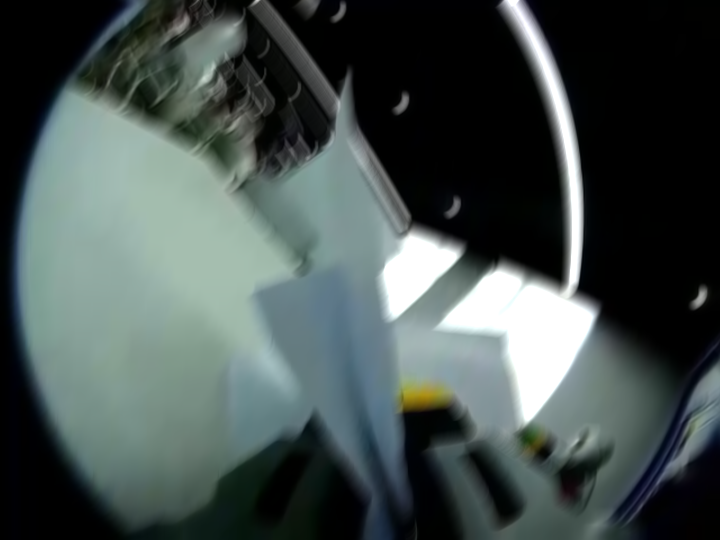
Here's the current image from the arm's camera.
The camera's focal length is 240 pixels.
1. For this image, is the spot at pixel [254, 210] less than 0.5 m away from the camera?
Nope
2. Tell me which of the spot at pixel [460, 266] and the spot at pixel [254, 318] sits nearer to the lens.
I'd say the spot at pixel [254, 318].
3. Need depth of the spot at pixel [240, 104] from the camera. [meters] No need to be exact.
About 2.8 m.
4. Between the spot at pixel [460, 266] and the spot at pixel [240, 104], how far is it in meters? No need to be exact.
approx 4.8 m
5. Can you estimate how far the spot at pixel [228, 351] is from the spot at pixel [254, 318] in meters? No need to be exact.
approx 0.1 m
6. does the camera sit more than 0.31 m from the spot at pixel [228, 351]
Nope
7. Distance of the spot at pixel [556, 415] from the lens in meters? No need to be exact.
Looks like 1.6 m.
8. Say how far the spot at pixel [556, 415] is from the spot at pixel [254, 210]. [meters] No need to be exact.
3.0 m or so.
